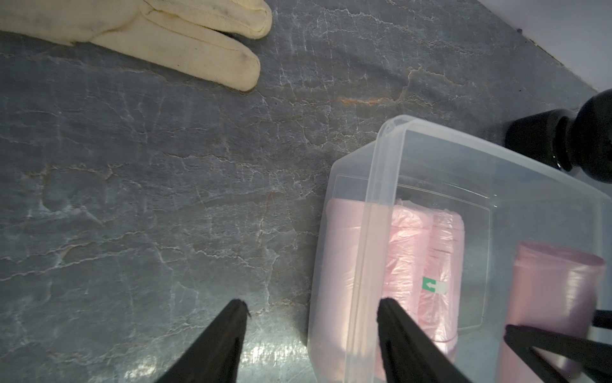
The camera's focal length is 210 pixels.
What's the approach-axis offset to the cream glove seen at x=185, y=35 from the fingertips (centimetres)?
12.2 centimetres
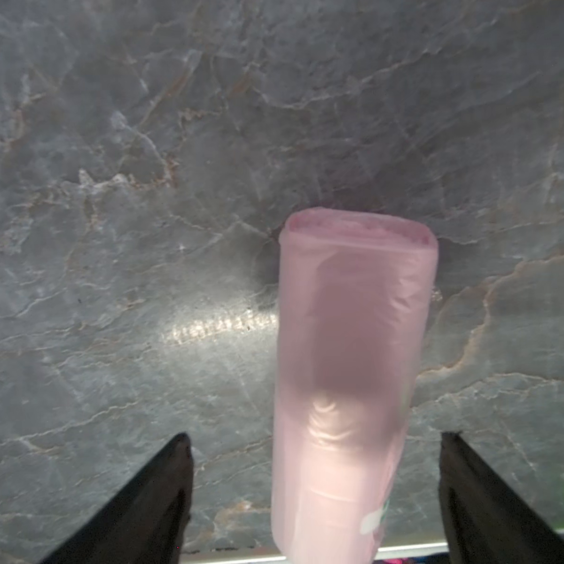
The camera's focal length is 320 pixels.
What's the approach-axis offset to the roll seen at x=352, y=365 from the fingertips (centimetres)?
0.8 centimetres
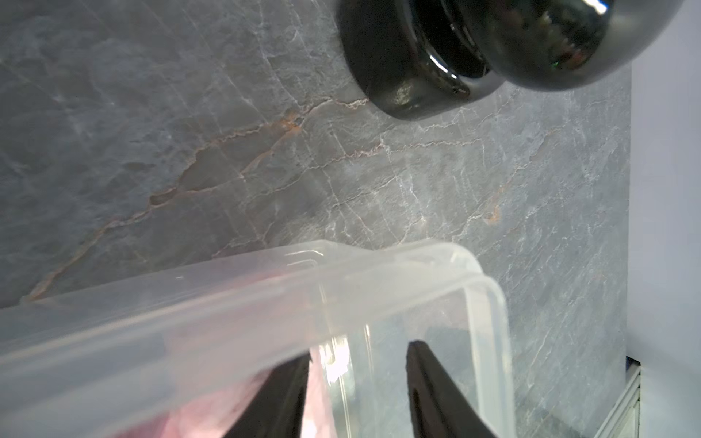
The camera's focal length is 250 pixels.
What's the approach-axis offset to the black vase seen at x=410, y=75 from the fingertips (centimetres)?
6.7 centimetres
